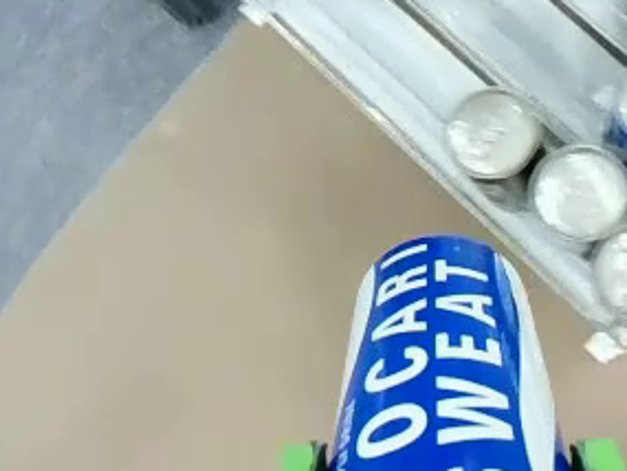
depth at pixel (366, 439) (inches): 5.4
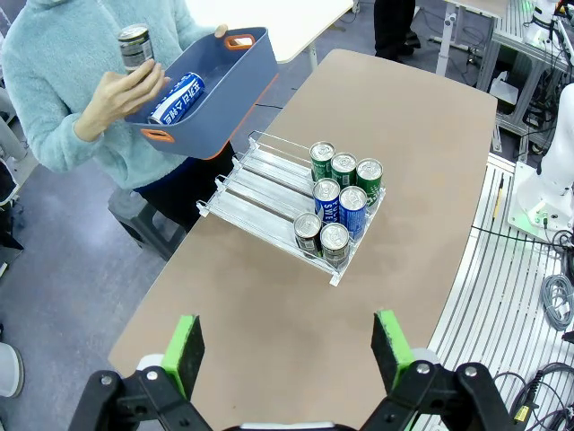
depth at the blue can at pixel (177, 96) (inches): 22.8
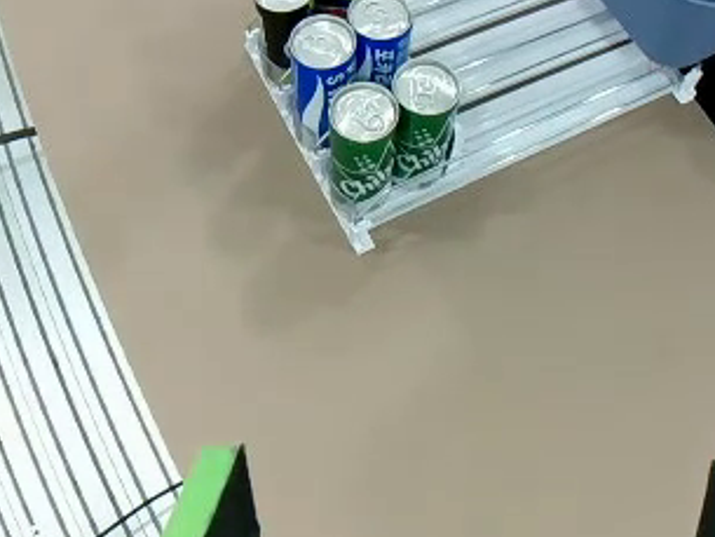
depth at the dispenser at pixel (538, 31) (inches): 31.9
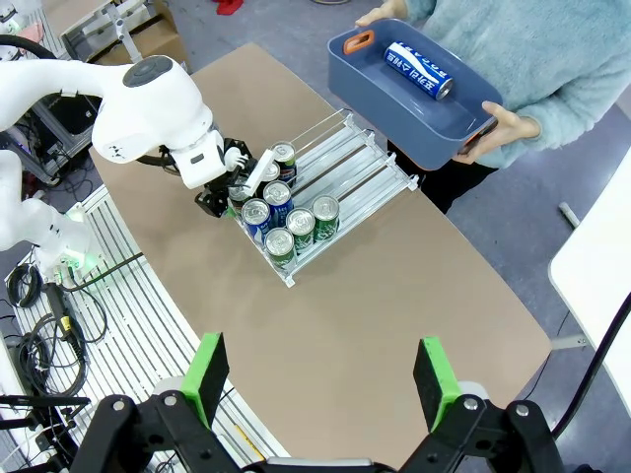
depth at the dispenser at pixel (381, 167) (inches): 32.1
